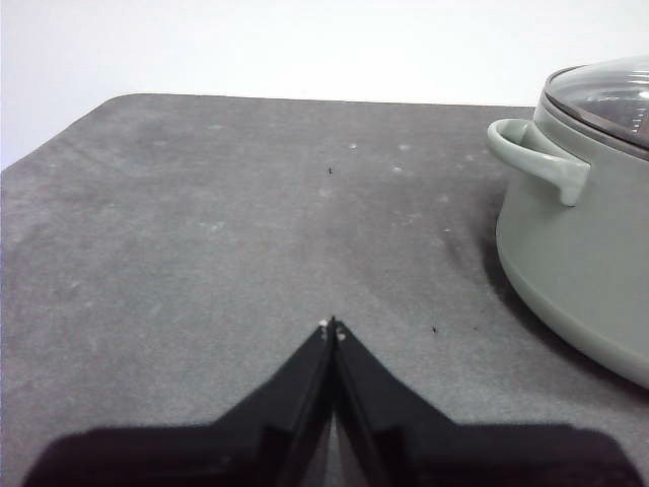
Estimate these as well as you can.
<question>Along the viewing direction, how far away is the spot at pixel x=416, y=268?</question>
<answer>36.4 cm</answer>
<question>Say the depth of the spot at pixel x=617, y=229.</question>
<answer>23.0 cm</answer>
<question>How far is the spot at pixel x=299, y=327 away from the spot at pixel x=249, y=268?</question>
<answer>7.6 cm</answer>
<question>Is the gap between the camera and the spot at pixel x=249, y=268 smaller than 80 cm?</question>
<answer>yes</answer>
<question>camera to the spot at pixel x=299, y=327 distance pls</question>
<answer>30.3 cm</answer>
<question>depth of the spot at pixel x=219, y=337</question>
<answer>29.2 cm</answer>
